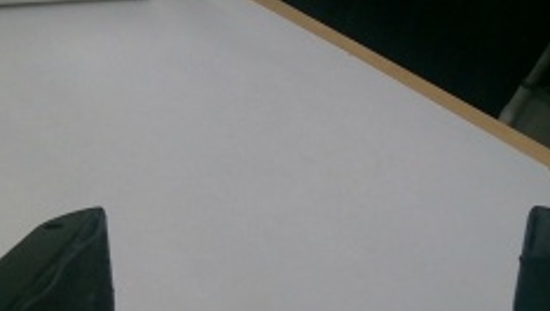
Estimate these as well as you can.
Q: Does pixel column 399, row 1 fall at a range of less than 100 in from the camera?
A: yes
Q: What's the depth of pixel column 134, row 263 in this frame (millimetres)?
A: 205 mm
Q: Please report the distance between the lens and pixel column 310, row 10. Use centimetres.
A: 160.1 cm
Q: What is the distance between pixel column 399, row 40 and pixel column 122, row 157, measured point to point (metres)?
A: 1.755 m
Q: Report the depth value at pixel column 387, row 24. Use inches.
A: 69.2 in
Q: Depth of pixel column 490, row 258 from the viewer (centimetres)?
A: 28.1 cm
